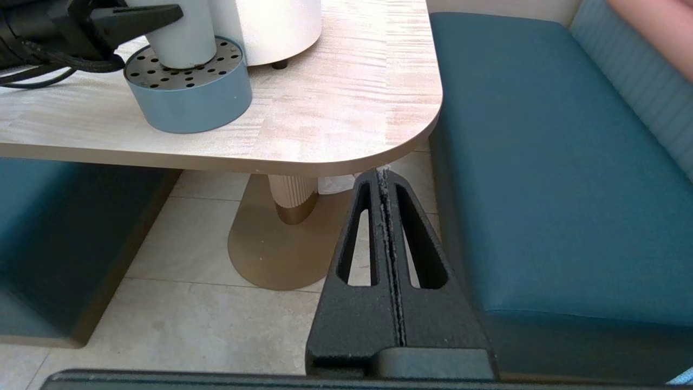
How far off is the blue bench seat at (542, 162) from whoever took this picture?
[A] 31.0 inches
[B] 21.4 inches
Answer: [A]
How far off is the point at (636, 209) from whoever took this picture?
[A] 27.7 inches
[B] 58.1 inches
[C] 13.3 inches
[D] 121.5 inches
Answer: [A]
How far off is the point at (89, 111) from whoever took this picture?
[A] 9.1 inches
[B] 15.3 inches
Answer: [B]
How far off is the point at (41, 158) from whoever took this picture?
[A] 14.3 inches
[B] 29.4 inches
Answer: [A]
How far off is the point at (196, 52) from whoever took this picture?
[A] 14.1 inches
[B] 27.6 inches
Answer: [A]
